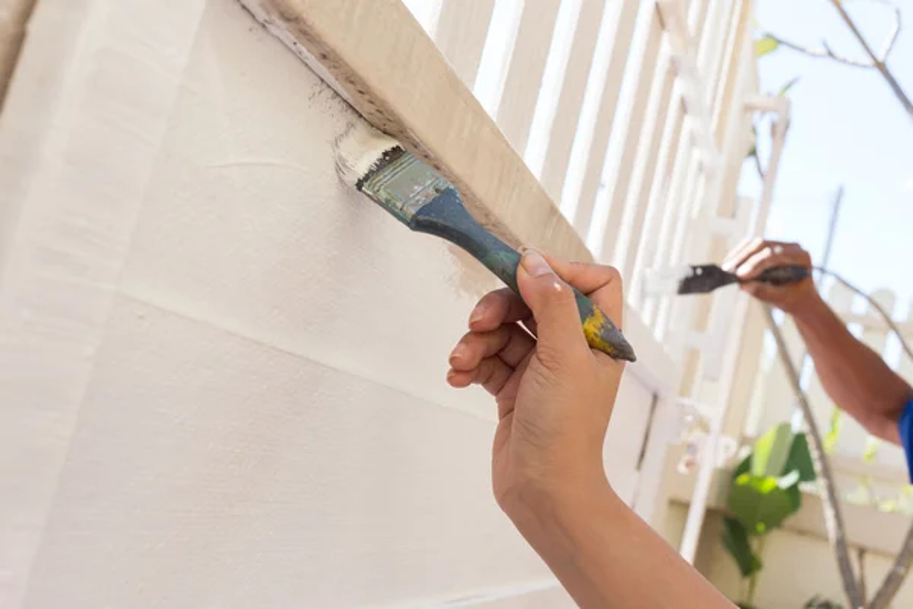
Input: Quick question, how long is the paintbrush at pixel (446, 216)? Answer in inches.
Output: 7.9 inches
